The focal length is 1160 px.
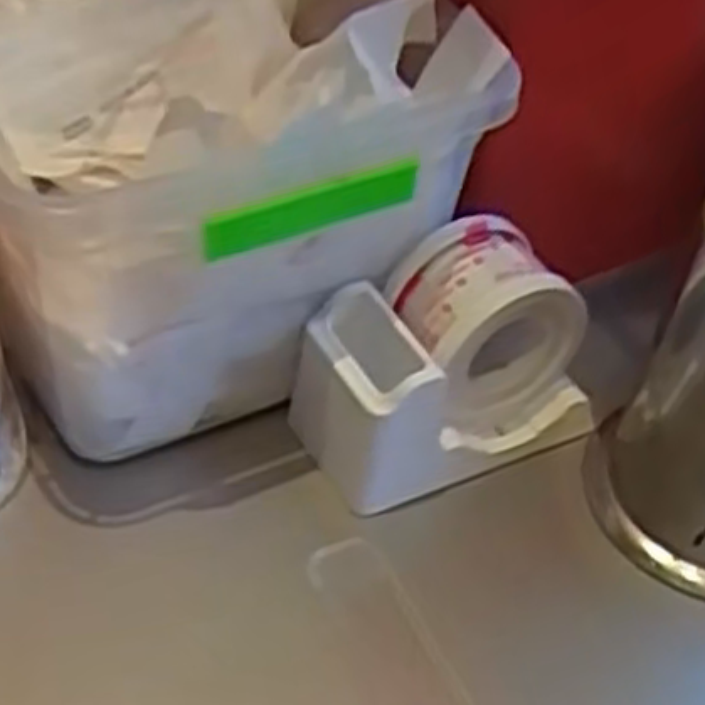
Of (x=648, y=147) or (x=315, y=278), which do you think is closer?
(x=315, y=278)

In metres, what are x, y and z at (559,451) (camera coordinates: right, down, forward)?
(0.113, 0.055, 0.636)

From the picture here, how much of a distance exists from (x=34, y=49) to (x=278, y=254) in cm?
17.0

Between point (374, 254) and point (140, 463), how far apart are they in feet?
0.537

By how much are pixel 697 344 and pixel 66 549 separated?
0.326 metres

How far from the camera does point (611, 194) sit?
0.764 m

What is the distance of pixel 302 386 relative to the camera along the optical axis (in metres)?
0.618

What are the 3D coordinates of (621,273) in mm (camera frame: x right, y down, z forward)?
(165, -46, 731)

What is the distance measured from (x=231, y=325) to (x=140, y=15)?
0.536 ft

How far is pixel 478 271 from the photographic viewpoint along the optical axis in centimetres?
58.6

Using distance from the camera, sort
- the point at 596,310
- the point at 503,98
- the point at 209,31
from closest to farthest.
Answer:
the point at 503,98 → the point at 209,31 → the point at 596,310

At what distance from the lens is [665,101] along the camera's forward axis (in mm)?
720

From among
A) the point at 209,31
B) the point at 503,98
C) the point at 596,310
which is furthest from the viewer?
the point at 596,310

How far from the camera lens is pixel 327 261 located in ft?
1.873

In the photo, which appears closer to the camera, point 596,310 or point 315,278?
point 315,278

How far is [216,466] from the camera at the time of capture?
61.1cm

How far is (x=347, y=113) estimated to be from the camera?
511 millimetres

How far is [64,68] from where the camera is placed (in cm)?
61.4

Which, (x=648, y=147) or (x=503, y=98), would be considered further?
(x=648, y=147)

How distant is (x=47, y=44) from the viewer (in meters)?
0.608

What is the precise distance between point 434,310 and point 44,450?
0.216 meters

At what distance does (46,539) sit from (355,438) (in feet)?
0.545

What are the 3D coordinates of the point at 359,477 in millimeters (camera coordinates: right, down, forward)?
(3, 65, 598)
